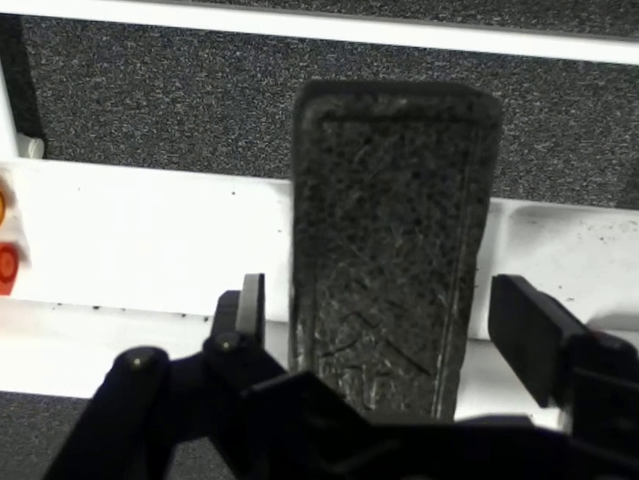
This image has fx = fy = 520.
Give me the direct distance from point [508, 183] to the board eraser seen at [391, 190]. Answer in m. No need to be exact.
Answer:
0.99 meters
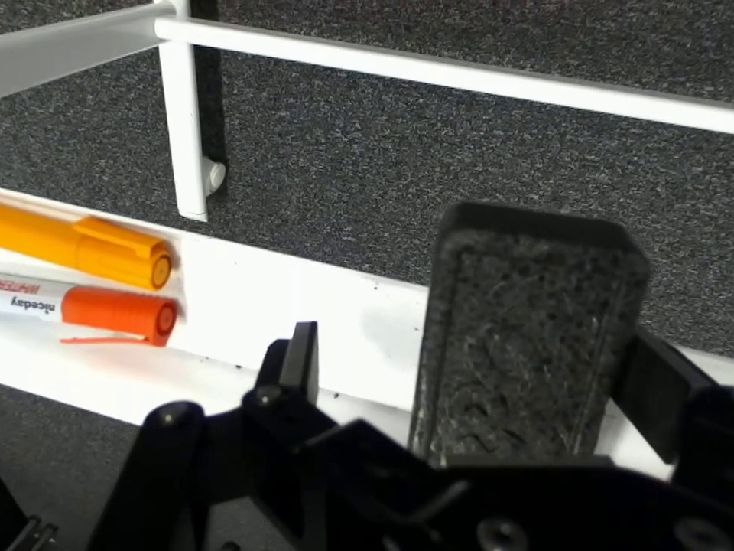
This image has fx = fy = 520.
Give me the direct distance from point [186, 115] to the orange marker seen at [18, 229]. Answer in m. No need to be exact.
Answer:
0.80 meters
